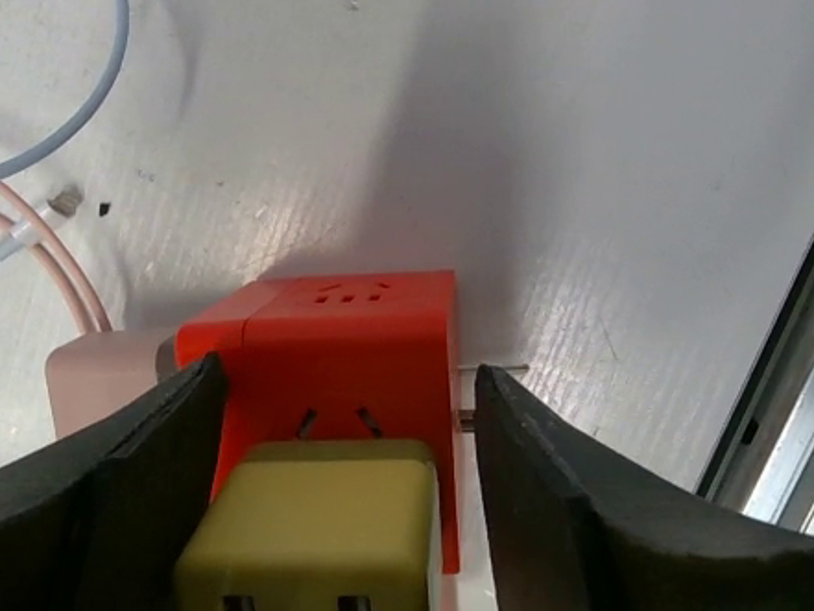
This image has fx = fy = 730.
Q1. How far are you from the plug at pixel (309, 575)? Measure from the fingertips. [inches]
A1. The gap between the jaw tips and the plug at pixel (309, 575) is about 2.0 inches.

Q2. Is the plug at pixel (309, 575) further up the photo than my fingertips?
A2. No.

